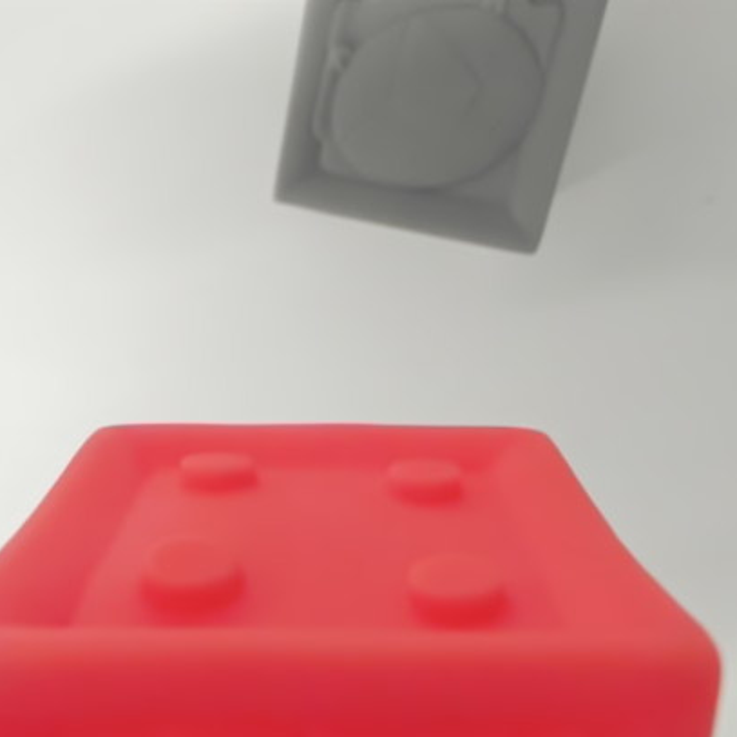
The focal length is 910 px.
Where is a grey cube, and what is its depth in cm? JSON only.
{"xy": [433, 113], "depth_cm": 17.5}
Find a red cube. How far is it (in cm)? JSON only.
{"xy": [176, 593], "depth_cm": 7.2}
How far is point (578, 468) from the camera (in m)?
0.250
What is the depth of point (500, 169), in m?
0.178
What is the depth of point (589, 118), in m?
0.224
